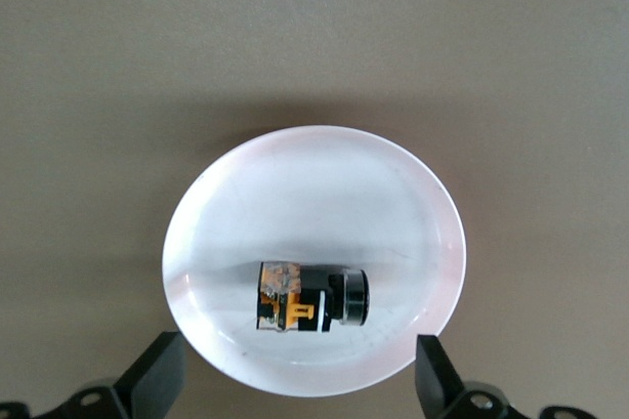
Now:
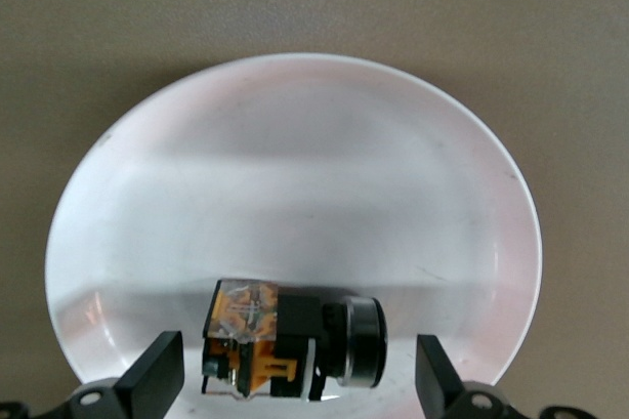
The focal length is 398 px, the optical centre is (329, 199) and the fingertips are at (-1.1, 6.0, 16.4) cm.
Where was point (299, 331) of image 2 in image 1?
[314, 287]
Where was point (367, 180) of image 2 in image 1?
[352, 194]
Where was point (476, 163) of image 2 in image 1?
[420, 183]
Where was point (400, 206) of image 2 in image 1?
[374, 210]
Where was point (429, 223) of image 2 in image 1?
[394, 220]
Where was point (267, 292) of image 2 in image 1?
[293, 268]
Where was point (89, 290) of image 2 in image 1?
[183, 270]
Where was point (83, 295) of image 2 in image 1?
[180, 273]
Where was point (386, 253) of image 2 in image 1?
[368, 241]
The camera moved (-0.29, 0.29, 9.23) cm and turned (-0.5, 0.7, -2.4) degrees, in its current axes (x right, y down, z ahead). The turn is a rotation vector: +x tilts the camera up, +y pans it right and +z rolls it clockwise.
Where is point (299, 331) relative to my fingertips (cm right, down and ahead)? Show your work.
In image 1: (314, 287)
Lens distortion: small
With the camera's turn undone = (314, 287) rotated by (0.5, -0.7, 2.4) degrees = (306, 283)
Parallax in y = 283 - 331 = -48 px
Pixels from centre = 283 - 199 = 84 px
Depth = (focal length * move down - pixels from centre * move ahead) / parallax = (398 * 0.29 - 84 * 9.23) / (-48) = (115.42 - 775.32) / (-48) = -659.9 / (-48) = 13.7 cm
Right of the camera = (x - centre x) * depth / focal length = (299 - 329) * 13.7 / 398 = -1.0 cm
Down from the camera = (y - centre y) * depth / focal length = (331 - 199) * 13.7 / 398 = 4.5 cm
Offset = (right, down, depth) - fingertips = (-1.0, 4.5, 13.7) - (-1.1, 6.0, 16.4) = (0.1, -1.5, -2.7) cm
Between the fingers? maybe
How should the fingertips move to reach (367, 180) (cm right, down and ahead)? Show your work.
In image 1: (352, 194)
Lens distortion: small, but the shift is too small to rely on once the turn is undone
Depth ~ 15.3 cm
Right of the camera = (x - centre x) * depth / focal length = (367 - 329) * 15.3 / 398 = 1.5 cm
Down from the camera = (y - centre y) * depth / focal length = (180 - 199) * 15.3 / 398 = -0.7 cm
Offset = (right, down, depth) - fingertips = (1.5, -0.7, 15.3) - (-1.1, 6.0, 16.4) = (2.6, -6.7, -1.1) cm
Between the fingers? no
